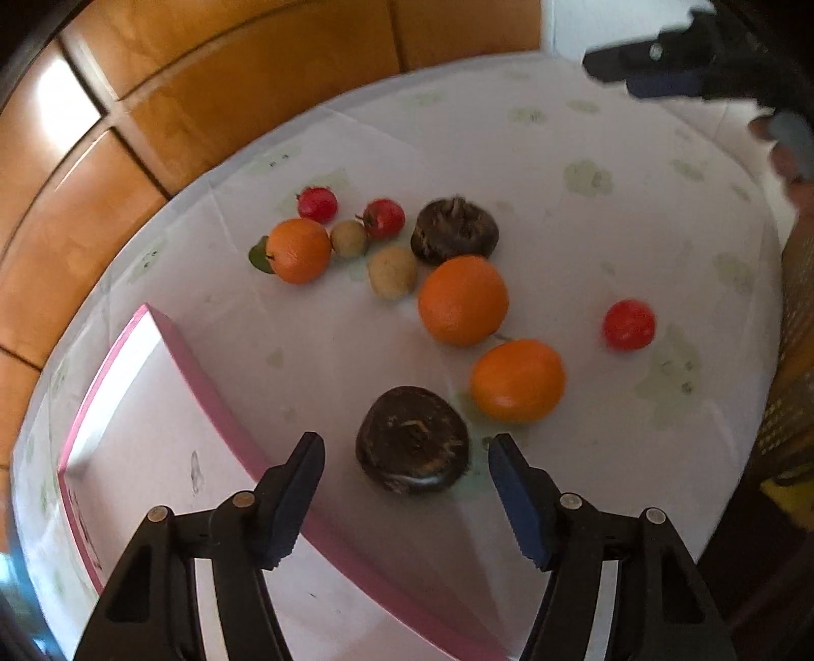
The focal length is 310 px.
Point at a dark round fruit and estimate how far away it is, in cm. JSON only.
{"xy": [411, 439], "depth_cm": 11.6}
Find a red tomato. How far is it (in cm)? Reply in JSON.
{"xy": [629, 329], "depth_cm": 12.6}
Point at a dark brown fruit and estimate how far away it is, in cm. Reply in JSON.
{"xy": [451, 228], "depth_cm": 16.0}
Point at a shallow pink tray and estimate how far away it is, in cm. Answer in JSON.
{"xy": [148, 327], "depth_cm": 16.8}
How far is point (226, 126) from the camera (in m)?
0.27
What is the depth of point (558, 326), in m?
0.15
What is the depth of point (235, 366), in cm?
16.8
